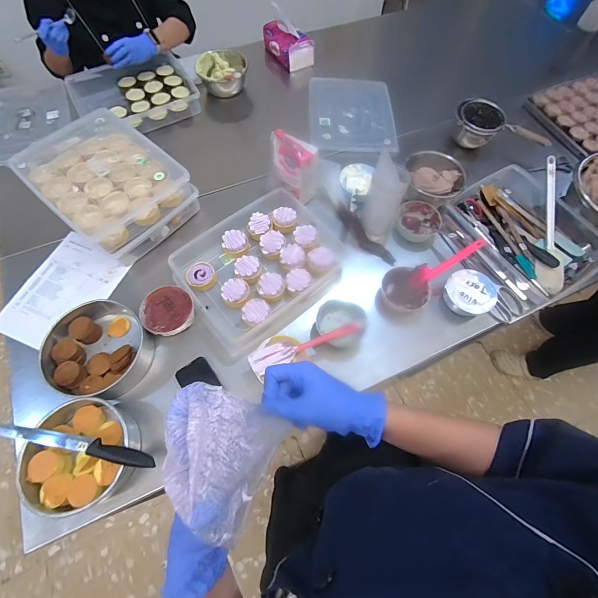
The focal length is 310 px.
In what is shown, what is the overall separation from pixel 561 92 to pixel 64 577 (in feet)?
7.98

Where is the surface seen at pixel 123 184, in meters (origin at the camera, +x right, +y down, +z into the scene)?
(-0.445, -0.291, 0.791)

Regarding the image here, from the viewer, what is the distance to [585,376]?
140.4 centimetres

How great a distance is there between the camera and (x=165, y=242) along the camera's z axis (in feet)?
2.79

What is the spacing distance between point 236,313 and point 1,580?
1.35 metres

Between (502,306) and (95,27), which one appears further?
(95,27)

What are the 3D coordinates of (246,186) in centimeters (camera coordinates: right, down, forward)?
(-15.0, -32.2, 89.1)

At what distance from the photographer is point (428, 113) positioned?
4.187 feet

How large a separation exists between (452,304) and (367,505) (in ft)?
1.89

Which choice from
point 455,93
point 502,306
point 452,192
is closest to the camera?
point 502,306

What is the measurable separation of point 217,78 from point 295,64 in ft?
0.96

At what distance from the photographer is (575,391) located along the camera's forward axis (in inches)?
54.51

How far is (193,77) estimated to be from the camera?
3.381 ft

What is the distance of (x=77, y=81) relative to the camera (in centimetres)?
119.3

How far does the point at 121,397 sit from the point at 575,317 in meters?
1.83

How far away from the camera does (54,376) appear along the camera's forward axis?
0.65 metres

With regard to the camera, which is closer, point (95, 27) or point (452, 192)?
point (452, 192)

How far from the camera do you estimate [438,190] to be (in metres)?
0.82

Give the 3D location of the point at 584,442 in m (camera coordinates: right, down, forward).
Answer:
(0.270, 0.135, 0.294)

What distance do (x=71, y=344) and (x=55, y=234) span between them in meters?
0.34

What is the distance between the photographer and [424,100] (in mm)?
1451

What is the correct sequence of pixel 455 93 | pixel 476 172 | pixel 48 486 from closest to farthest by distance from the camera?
1. pixel 48 486
2. pixel 476 172
3. pixel 455 93

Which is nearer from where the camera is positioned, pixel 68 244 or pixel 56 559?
pixel 68 244
